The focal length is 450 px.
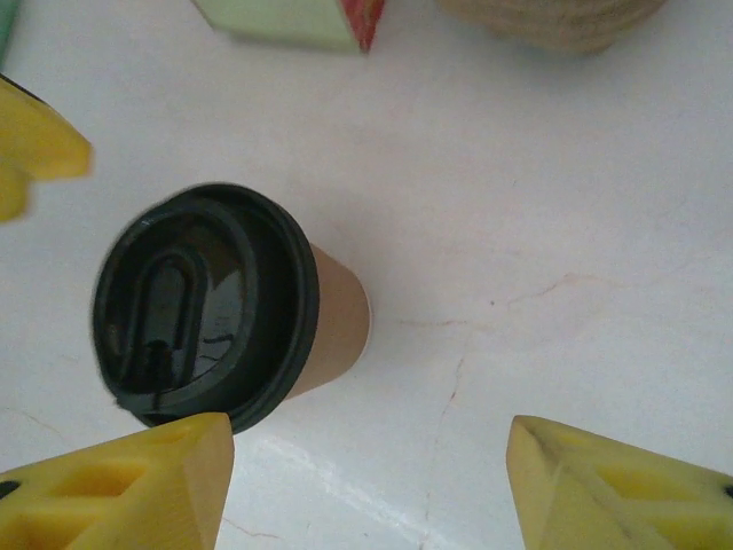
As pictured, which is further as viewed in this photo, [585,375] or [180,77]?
[180,77]

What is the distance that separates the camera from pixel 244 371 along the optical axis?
0.137m

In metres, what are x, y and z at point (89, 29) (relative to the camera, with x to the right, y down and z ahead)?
(-0.225, -0.202, 0.366)

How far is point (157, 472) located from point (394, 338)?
6.68 inches

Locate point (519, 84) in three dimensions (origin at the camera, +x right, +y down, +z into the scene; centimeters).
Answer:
(7.8, -9.6, 22.4)

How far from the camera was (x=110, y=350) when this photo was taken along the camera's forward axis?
148 millimetres

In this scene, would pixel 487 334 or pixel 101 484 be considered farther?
pixel 487 334

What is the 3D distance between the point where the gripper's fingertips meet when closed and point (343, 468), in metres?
0.151

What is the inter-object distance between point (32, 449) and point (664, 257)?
40.9 cm

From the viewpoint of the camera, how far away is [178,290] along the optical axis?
14.3 centimetres

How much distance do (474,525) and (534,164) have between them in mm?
170

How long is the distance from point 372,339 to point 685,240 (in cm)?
14.7

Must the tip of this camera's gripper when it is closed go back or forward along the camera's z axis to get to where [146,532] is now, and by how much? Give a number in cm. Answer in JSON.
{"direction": "back", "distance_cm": 3.4}

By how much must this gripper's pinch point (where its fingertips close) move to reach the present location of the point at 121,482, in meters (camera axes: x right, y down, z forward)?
(-0.041, 0.000, -0.021)

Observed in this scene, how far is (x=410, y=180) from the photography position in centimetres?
23.9

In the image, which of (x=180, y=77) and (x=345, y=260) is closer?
(x=345, y=260)

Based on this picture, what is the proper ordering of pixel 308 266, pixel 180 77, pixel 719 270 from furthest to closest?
pixel 180 77 → pixel 719 270 → pixel 308 266

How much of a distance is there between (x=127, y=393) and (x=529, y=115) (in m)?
0.209

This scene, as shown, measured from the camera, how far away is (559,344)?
200mm

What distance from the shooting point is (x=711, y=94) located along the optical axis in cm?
19.2

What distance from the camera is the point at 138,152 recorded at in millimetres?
322

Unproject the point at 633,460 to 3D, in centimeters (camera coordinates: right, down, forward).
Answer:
(4.3, 3.0, 7.2)

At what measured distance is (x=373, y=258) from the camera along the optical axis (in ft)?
0.789

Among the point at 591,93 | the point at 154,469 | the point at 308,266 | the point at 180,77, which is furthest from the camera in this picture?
the point at 180,77

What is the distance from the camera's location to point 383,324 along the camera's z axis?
23.4 centimetres

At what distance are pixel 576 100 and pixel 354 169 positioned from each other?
116 millimetres

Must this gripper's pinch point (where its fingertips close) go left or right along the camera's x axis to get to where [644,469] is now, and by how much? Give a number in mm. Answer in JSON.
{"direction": "right", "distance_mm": 43}
